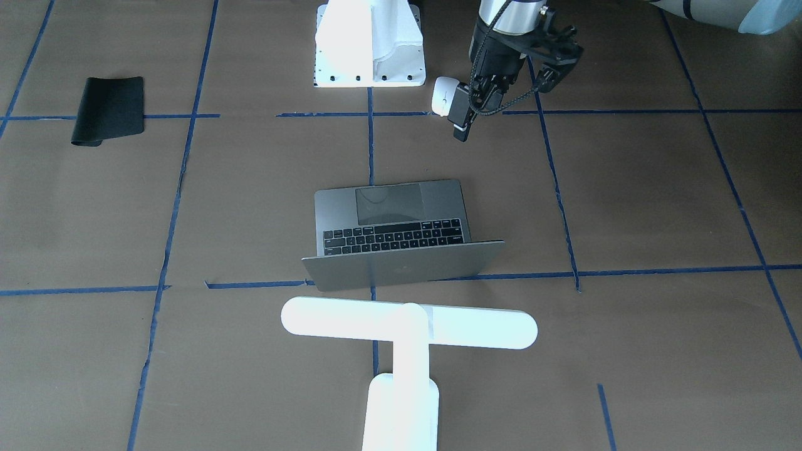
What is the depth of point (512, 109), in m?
1.020
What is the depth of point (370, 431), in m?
0.706
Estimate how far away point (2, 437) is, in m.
0.701
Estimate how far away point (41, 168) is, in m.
0.900
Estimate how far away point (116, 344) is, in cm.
77.0
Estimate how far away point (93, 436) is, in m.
0.706
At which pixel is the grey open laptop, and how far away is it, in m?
(351, 244), 0.852 m
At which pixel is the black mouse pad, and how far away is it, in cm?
(109, 108), 97.0 cm
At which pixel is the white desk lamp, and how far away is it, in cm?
(401, 411), 42.2 cm
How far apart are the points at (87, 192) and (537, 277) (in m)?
0.928
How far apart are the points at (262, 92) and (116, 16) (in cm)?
44.4
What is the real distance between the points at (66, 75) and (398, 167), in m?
0.808
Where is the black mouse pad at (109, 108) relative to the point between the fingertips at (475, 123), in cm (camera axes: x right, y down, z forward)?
-77.1, -10.7, 29.4
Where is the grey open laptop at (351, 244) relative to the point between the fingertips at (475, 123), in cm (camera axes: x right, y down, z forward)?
-21.6, 19.5, 17.6
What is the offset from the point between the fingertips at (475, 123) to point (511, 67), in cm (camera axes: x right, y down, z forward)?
2.5, -4.2, -12.3
